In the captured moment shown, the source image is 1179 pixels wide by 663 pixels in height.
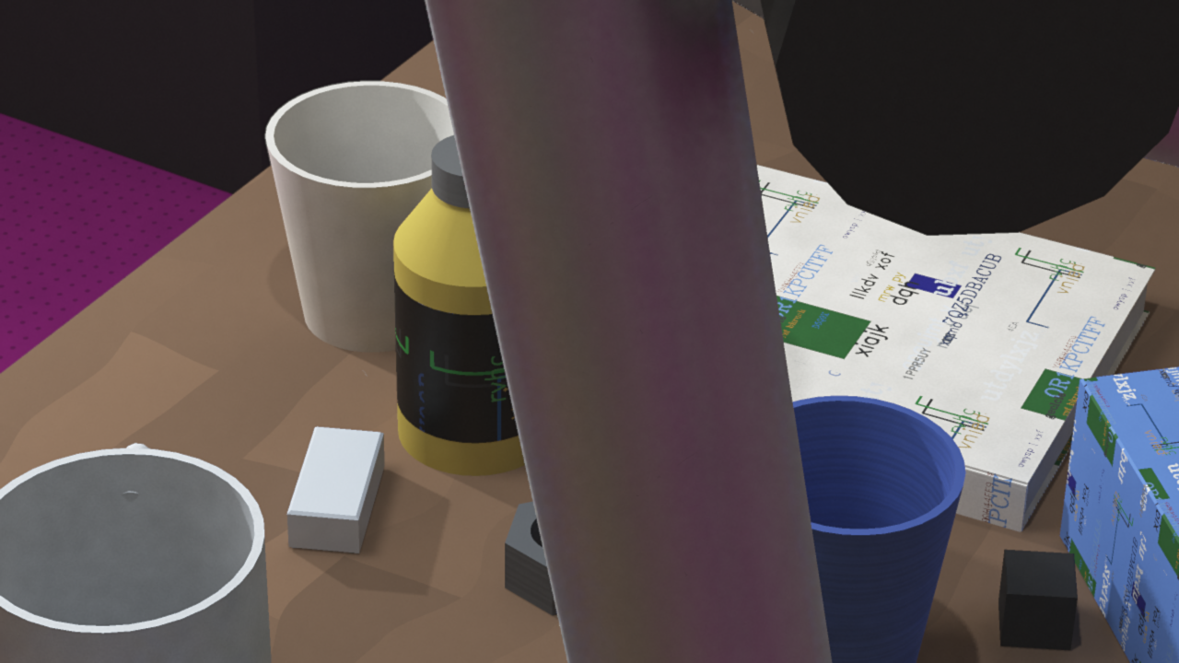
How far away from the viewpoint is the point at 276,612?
1.089m

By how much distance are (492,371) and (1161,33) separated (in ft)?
1.839

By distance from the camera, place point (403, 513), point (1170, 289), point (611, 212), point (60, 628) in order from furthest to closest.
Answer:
point (1170, 289), point (403, 513), point (60, 628), point (611, 212)

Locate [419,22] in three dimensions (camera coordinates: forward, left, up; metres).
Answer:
(3.057, 0.164, 0.299)

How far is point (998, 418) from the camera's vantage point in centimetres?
115.2

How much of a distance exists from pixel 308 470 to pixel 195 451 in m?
0.057

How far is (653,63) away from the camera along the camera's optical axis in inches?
24.35

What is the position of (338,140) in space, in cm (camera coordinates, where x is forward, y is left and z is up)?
(122.9, 9.8, 7.4)

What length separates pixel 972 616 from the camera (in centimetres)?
109.3

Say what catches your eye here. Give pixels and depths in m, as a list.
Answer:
- mug (132, 563): 1.025 m
- cup (350, 215): 1.171 m

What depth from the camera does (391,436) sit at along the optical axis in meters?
1.173

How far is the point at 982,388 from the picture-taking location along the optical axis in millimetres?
1167

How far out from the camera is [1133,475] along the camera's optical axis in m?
1.050

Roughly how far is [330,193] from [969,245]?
25.9 cm

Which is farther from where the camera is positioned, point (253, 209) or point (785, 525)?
point (253, 209)

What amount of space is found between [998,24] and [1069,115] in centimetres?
2.5

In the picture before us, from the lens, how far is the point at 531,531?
1.101m
